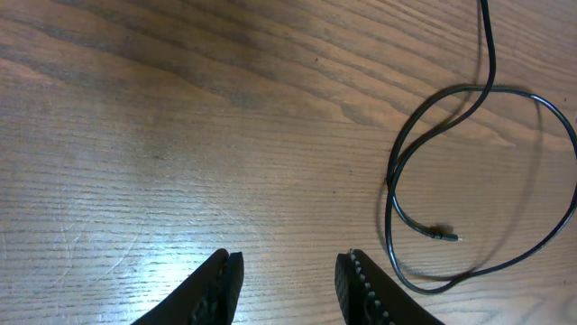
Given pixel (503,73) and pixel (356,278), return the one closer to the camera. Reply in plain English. From the camera's viewpoint, the closer of pixel (503,73) and pixel (356,278) is pixel (356,278).
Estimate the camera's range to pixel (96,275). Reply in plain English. Pixel (96,275) is at a depth of 16.1 centimetres.
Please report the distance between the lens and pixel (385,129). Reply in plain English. The depth of pixel (385,129) is 22.7 centimetres.
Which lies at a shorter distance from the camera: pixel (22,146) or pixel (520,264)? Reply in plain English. Looking at pixel (22,146) and pixel (520,264), what sits nearer the lens is pixel (22,146).
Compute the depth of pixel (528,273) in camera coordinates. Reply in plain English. From the lens, pixel (528,273) is about 34.1 centimetres away.
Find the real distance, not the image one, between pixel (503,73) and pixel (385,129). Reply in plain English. The actual distance between pixel (503,73) and pixel (385,129) is close to 14.9 centimetres.
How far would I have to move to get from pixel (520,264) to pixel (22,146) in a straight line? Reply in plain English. Pixel (520,264) and pixel (22,146) are 45.4 centimetres apart.
